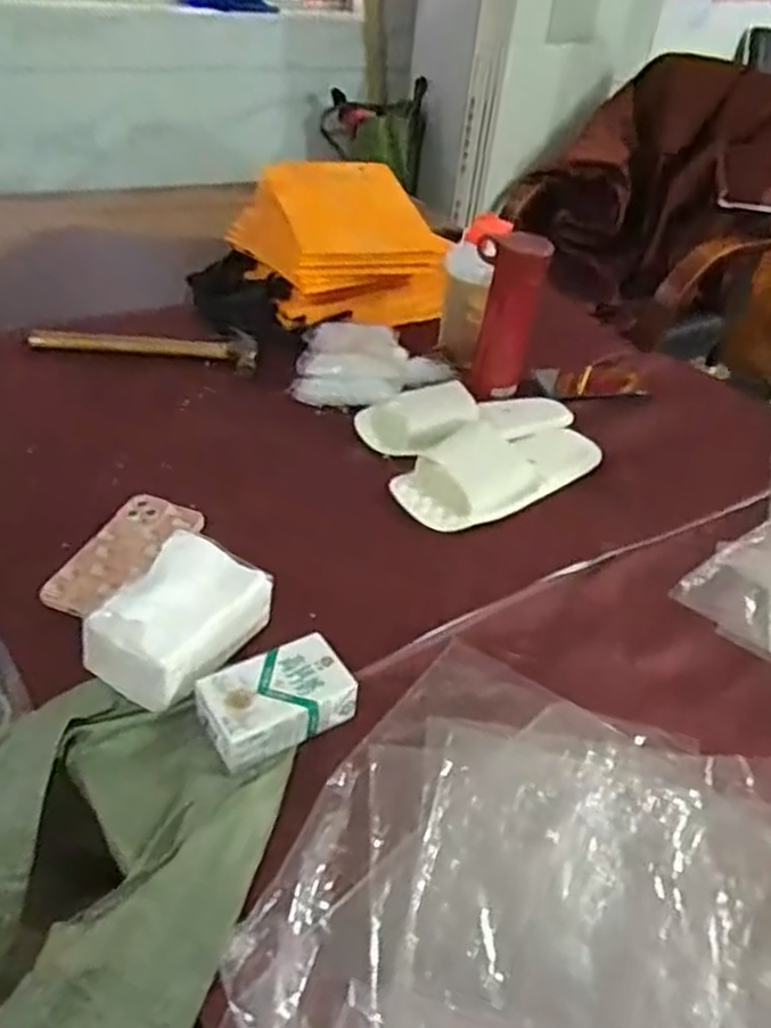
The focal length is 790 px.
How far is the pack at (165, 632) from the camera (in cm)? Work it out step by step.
Endpoints: (109, 687), (242, 562)
Physical size ~ 15.2 cm
Size in pixels = sqrt((242 - 109)**2 + (687 - 562)**2) = 183 px
Distance from the camera = focal length * physical size / size in pixels = 790 * 15.2 / 183 = 65.6 cm
